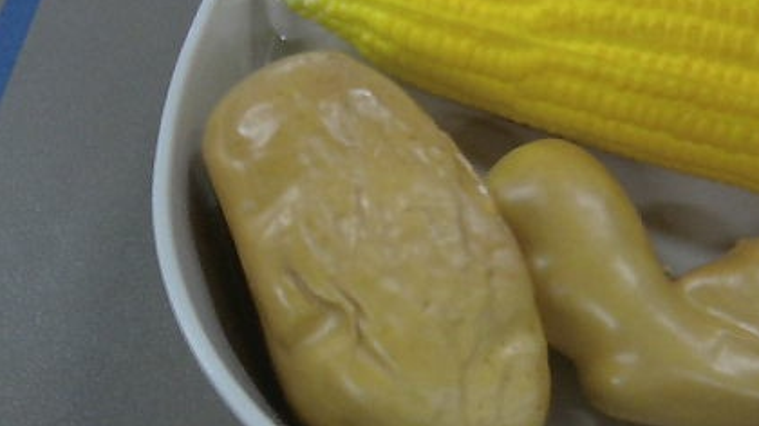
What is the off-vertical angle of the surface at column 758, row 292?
80°

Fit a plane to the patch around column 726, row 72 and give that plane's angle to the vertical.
50°

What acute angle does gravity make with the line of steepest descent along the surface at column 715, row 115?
28°

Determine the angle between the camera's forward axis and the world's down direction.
32°

